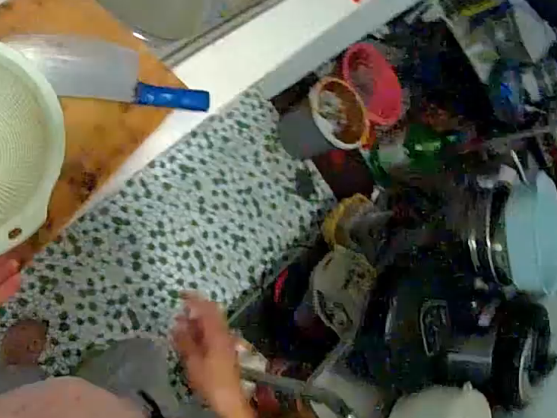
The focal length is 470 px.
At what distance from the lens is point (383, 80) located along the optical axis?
177.8 centimetres

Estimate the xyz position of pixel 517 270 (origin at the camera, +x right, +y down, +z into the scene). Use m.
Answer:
(0.567, 0.120, 0.972)

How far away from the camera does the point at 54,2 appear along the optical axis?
59.3 centimetres

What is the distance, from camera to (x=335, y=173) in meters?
1.879

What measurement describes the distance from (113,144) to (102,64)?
0.120 metres

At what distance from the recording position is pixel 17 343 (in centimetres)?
114.7

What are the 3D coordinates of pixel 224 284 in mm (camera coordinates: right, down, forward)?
(-182, 254, 1573)

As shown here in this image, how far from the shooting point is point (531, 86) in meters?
1.712

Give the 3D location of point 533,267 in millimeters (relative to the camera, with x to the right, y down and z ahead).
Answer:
(594, 110, 941)

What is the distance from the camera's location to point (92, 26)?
0.636 m

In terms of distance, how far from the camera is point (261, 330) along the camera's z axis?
60.22 inches

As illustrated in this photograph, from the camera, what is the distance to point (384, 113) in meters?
1.822

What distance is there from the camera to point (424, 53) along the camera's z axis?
5.888 ft
